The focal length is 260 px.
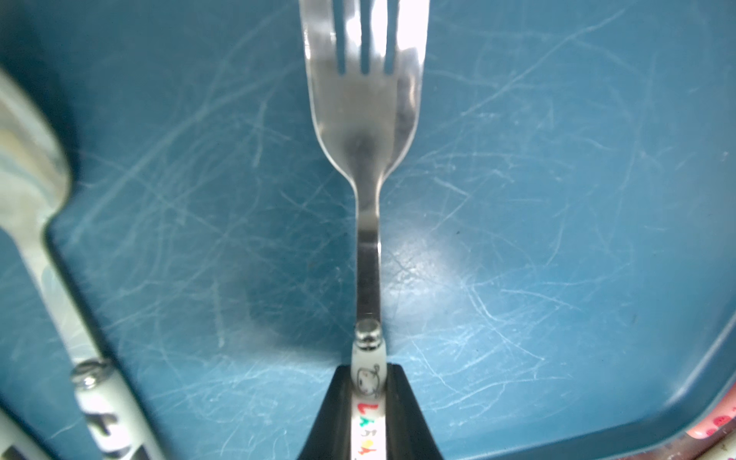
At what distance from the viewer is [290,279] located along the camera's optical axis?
84mm

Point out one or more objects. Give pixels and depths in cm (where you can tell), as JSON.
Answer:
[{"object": "cow-patterned spoon", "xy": [27, 172]}, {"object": "blue tray", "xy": [557, 239], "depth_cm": 9.6}, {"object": "fork", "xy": [365, 102]}]

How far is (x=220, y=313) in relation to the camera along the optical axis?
0.278ft

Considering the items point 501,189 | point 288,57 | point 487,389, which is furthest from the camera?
point 487,389

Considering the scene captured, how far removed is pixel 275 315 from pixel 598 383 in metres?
0.171

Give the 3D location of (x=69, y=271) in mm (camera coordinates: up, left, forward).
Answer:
(-11, 84, 72)

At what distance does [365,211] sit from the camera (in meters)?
0.073

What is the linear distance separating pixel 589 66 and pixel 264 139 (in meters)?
0.095

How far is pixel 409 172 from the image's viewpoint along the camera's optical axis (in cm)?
7.8

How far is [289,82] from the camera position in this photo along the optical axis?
0.211 ft

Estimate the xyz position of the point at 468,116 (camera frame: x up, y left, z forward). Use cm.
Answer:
(3.1, -2.9, 7.4)

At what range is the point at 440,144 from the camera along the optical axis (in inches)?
2.99

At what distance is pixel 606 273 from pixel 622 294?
0.059 feet

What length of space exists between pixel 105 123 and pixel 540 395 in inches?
7.79

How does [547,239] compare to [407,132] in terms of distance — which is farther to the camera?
[547,239]

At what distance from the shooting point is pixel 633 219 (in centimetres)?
9.9

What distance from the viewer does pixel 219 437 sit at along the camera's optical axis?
0.351ft

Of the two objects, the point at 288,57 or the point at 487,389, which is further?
the point at 487,389
